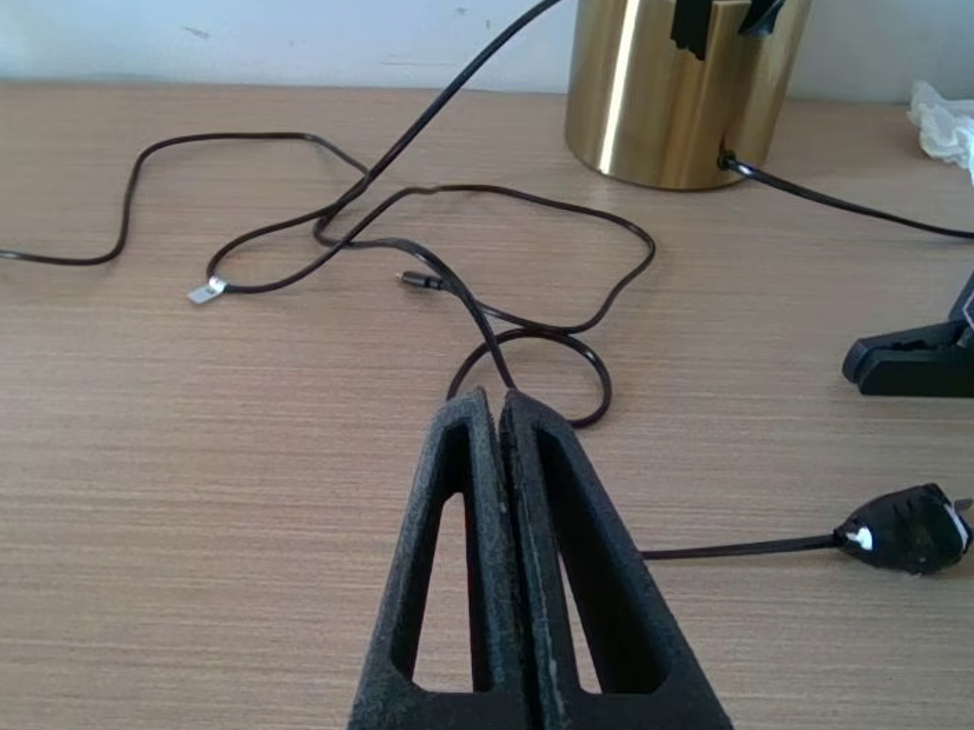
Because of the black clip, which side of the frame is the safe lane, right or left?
left
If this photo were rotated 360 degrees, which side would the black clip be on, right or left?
right
